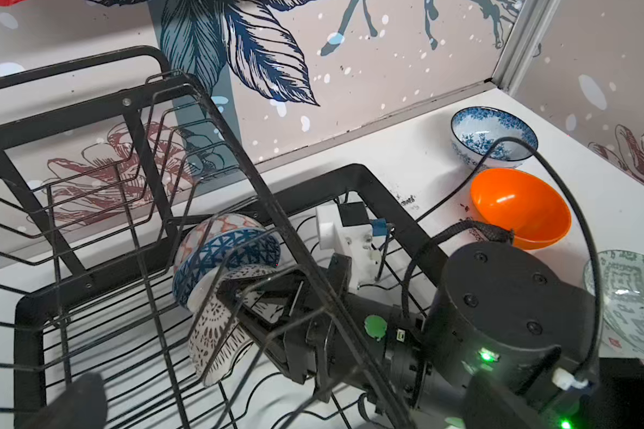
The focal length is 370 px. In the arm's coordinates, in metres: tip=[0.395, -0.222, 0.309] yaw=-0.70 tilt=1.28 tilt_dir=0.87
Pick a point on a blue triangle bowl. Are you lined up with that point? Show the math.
Blue triangle bowl: pixel (229, 256)
Where the gripper would land if lowered vertically: below the image
Offset right in the image ≈ -0.048 m
Offset up in the image ≈ 0.165 m
Image right, in the arm's axes = (cos(yaw), sin(yaw)) = (cos(-0.70), sin(-0.70)) = (0.765, -0.644)
Image up, in the arm's axes = (-sin(yaw), cos(yaw)) = (0.644, 0.765)
Move = offset right × image right + offset up × image up = -0.048 × (0.765, -0.644) + 0.165 × (0.644, 0.765) = (0.070, 0.157) m
New position = tip + move = (0.395, -0.222) + (0.070, 0.157) = (0.465, -0.065) m
Length of the move = √(0.070² + 0.157²) = 0.172 m
Lined up (within 0.02 m)? 0.172 ≥ 0.02, so no
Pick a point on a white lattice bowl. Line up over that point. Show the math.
White lattice bowl: pixel (213, 345)
Where the gripper would land if lowered vertically: below the image
Offset right in the image ≈ -0.054 m
Offset up in the image ≈ 0.094 m
Image right, in the arm's axes = (cos(yaw), sin(yaw)) = (cos(-0.70), sin(-0.70)) = (0.765, -0.644)
Image up, in the arm's axes = (-sin(yaw), cos(yaw)) = (0.644, 0.765)
Move = offset right × image right + offset up × image up = -0.054 × (0.765, -0.644) + 0.094 × (0.644, 0.765) = (0.019, 0.107) m
New position = tip + move = (0.395, -0.222) + (0.019, 0.107) = (0.414, -0.115) m
Length of the move = √(0.019² + 0.107²) = 0.109 m
Lined up before the move (within 0.02 m)? 0.109 ≥ 0.02, so no
